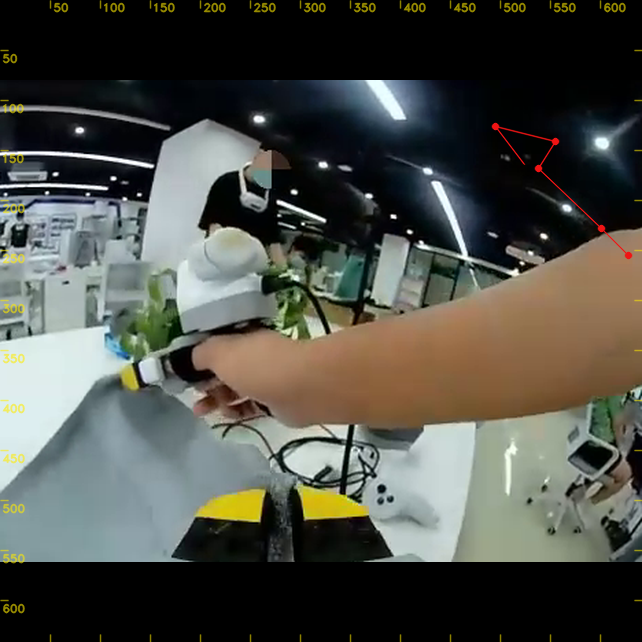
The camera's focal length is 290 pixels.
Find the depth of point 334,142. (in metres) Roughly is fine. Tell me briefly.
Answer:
Close to 3.3m.
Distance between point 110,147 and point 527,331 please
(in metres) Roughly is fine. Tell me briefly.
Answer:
The distance is about 5.4m.
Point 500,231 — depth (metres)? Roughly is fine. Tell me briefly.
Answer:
It's roughly 4.7m from the lens.
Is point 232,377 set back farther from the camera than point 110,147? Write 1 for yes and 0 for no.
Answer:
0
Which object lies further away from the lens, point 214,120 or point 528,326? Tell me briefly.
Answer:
Point 214,120, by depth.
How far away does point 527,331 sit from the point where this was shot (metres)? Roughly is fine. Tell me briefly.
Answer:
About 0.1m from the camera.
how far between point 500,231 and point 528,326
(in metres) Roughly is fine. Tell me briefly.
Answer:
My estimate is 6.0m.
